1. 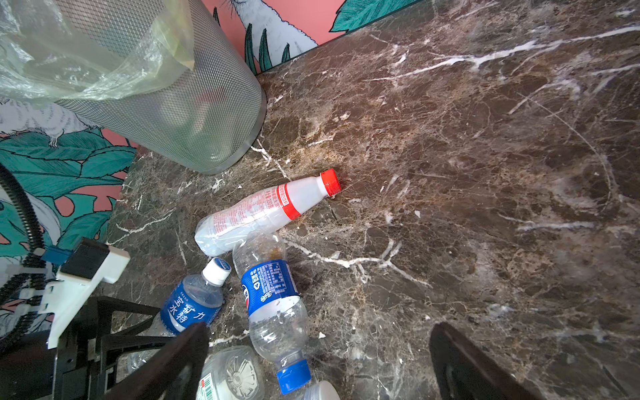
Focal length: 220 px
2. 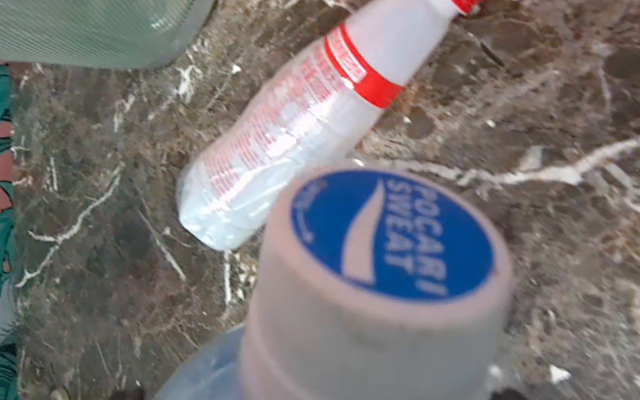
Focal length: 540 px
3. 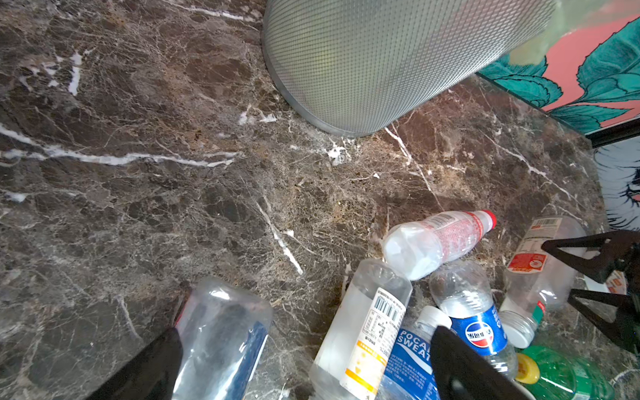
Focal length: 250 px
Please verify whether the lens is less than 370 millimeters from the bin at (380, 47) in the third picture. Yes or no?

Yes

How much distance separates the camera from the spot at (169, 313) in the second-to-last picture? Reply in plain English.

About 441 millimeters.

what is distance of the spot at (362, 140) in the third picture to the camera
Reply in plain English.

Maybe 343 millimeters.

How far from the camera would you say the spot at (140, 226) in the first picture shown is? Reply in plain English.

That's 504 millimeters.

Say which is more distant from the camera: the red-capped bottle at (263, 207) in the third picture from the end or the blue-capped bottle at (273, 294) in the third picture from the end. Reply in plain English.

The red-capped bottle is the farther one.

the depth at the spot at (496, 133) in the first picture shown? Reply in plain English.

The depth is 236 millimeters.

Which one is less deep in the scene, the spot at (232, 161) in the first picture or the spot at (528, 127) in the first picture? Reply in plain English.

Closer: the spot at (528, 127) in the first picture

